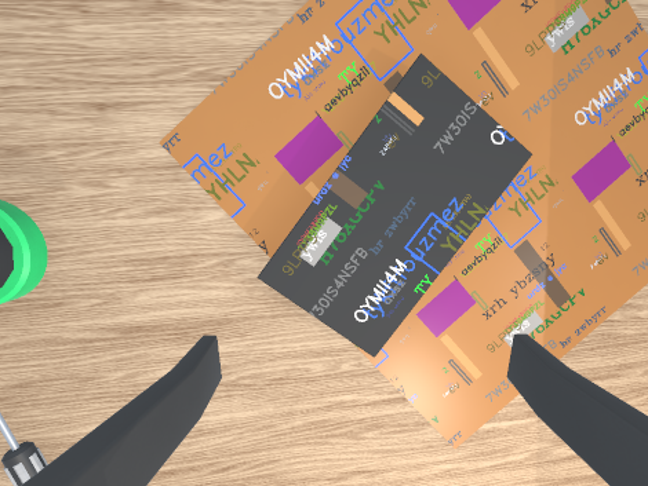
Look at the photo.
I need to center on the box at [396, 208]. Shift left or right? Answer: right
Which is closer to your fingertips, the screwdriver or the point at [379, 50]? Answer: point at [379, 50]
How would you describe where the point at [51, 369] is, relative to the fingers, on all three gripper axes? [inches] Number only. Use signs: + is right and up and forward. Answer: (-10.7, -4.5, 6.4)
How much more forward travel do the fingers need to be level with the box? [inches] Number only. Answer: 7.0
